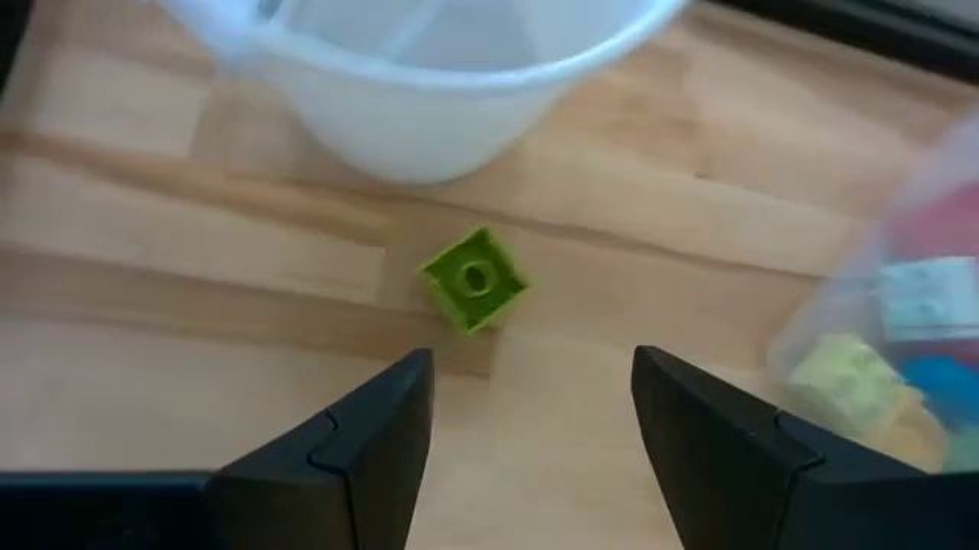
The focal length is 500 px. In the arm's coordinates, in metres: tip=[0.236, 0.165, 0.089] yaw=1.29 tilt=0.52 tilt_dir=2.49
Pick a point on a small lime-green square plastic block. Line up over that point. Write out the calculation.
Small lime-green square plastic block: at (476, 281)
Where the gripper would land: (468, 357)
Error right in the image ≈ -0.001 m
Error up in the image ≈ 0.029 m
Image right, in the arm's axes = (cos(yaw), sin(yaw)) = (cos(1.29), sin(1.29)) = (0.277, 0.961)
Image up, in the arm's axes = (-sin(yaw), cos(yaw)) = (-0.961, 0.277)
Move = error right × image right + error up × image up = -0.001 × (0.277, 0.961) + 0.029 × (-0.961, 0.277) = (-0.028, 0.007) m
Target = tip + move = (0.236, 0.165) + (-0.028, 0.007) = (0.208, 0.172) m
Distance to move = √((-0.028)² + 0.007²) = 0.029 m
Lined up before moving (within 0.02 m)? 0.029 ≥ 0.02, so no
